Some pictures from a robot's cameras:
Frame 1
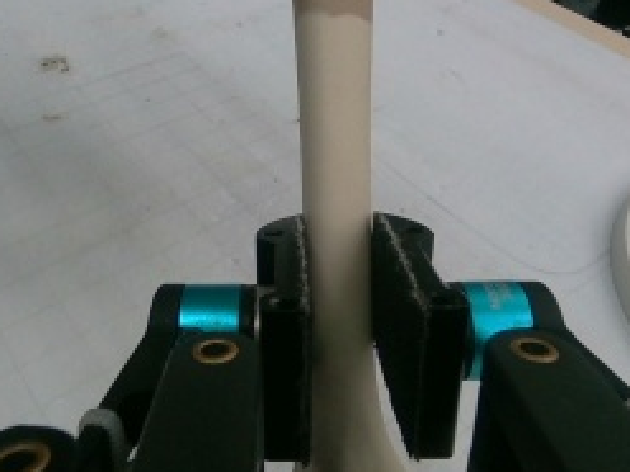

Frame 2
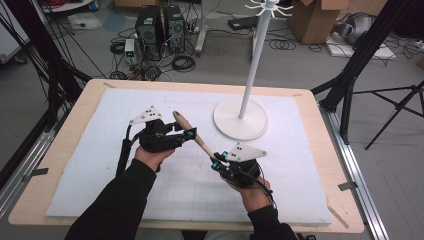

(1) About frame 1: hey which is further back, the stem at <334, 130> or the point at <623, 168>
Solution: The point at <623, 168> sits farther back.
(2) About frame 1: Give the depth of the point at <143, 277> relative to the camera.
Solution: I'd estimate 23.0cm.
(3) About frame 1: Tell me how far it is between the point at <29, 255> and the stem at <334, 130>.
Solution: ~19.1cm
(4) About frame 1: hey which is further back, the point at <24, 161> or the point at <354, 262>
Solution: I think the point at <24, 161>.
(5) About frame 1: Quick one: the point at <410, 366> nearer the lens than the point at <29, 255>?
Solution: Yes
